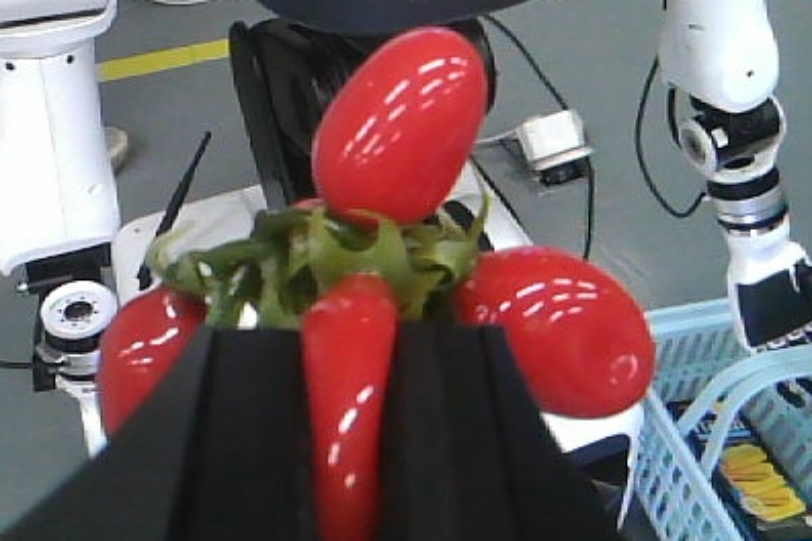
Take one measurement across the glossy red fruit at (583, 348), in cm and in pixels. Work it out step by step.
Actual size: about 2.9 cm
Opposite edges: (494, 252), (633, 402)
Size in pixels = sqrt((633 - 494)^2 + (402 - 252)^2) = 205 px
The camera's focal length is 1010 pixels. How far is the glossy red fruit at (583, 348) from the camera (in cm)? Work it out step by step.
Depth = focal length * actual size / size in pixels = 1010 * 2.9 / 205 = 14.3 cm
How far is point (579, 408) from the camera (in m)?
0.15
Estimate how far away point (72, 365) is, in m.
0.79
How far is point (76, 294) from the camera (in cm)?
73.3
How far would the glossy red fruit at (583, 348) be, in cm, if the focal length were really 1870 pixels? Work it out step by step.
Depth = focal length * actual size / size in pixels = 1870 * 2.9 / 205 = 26.5 cm
